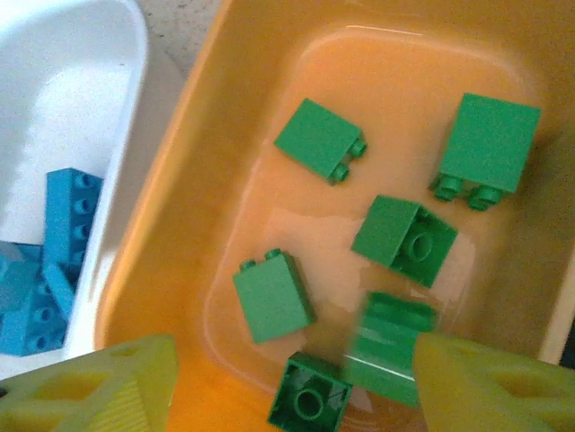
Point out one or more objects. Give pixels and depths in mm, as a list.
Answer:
- orange-yellow tray (180, 180): 163 mm
- white tray (107, 108): 245 mm

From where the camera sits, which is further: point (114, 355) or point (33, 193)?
point (33, 193)

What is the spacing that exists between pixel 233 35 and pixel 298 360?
0.16m

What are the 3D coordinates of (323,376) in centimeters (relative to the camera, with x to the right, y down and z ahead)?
(1.6, 7.1, 15.9)

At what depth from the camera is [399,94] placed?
194 mm

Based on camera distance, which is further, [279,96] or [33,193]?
[33,193]

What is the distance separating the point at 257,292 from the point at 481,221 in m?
0.12

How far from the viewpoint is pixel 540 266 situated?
128mm

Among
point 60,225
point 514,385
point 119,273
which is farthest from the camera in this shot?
point 60,225

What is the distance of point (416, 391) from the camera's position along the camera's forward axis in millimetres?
141

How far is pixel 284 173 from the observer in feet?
0.67

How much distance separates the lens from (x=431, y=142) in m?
0.18

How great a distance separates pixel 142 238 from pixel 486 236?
0.16m

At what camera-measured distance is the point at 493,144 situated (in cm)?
14.8

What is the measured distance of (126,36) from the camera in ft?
0.70

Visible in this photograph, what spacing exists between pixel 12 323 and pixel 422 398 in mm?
224

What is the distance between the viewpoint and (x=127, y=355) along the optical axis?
3.06 inches

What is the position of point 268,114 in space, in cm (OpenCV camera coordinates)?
(-1.2, -6.1, 20.5)
